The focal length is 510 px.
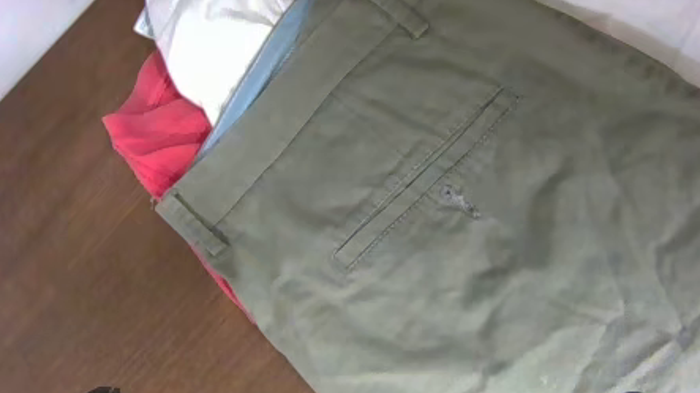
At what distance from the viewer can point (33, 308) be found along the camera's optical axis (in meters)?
0.35

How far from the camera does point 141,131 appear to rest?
1.144 feet

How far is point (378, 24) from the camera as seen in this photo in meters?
0.31

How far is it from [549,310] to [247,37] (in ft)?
0.79

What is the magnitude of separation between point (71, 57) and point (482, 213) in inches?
13.04

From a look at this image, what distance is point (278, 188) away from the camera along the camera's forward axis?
30.5 cm

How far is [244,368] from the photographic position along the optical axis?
314 millimetres

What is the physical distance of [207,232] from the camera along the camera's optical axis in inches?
12.40

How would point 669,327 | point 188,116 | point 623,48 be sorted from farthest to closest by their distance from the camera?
point 188,116
point 623,48
point 669,327

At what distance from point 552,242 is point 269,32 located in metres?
0.21

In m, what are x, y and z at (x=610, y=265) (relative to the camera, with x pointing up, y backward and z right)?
(-0.035, -0.250, 0.130)

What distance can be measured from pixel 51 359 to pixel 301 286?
19.2 cm

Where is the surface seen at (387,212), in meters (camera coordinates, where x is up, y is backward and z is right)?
(-0.009, -0.282, 0.021)

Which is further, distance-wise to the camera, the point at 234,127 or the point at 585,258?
the point at 234,127

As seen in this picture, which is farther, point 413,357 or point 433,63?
point 433,63

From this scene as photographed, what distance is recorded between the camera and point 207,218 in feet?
1.04

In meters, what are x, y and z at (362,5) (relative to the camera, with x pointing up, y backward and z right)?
(0.115, -0.315, 0.008)

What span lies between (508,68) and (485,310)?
0.13 metres

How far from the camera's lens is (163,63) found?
14.64 inches

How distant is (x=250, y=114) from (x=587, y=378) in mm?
240

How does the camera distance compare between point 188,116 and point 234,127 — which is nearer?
point 234,127

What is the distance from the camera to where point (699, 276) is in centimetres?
24.0

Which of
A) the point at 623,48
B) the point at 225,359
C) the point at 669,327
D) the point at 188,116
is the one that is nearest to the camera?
the point at 669,327
